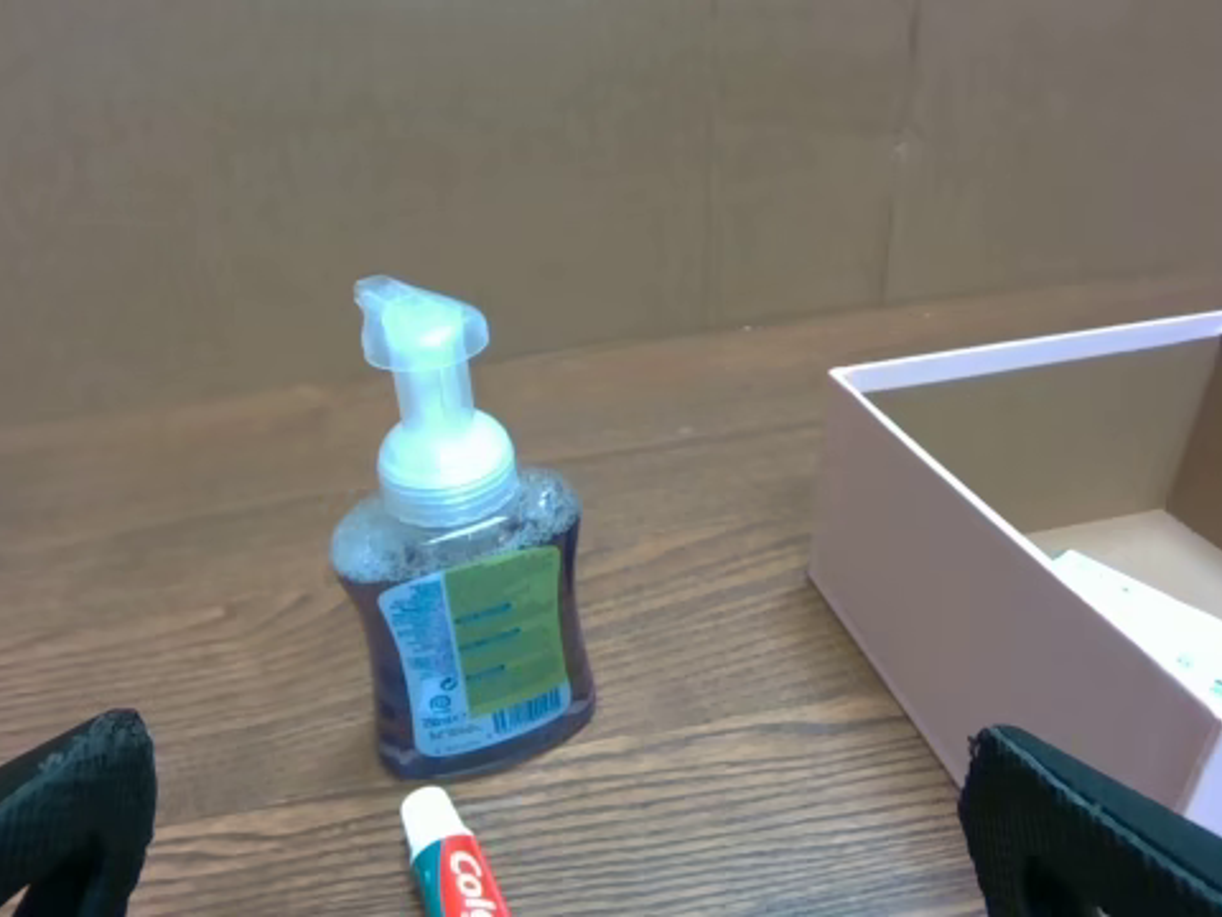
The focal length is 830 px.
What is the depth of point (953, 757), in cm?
27.9
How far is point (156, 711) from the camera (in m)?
0.336
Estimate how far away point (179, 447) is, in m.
0.539
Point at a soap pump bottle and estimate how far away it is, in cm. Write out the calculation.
Location: (451, 546)
Opposite edges: (335, 534), (578, 514)
Size in the image = √((578 − 335)² + (534 − 514)²) = 244 px
Actual size ≈ 7.8 cm
Depth = focal length × actual size ÷ size in the image = 830 × 7.8 ÷ 244 = 26.5 cm
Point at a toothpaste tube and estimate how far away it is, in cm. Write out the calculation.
Location: (446, 857)
Opposite edges: (415, 874), (476, 847)
Size in the image = √((476 − 415)² + (874 − 847)²) = 67 px
Actual size ≈ 1.9 cm
Depth = focal length × actual size ÷ size in the image = 830 × 1.9 ÷ 67 = 23.5 cm
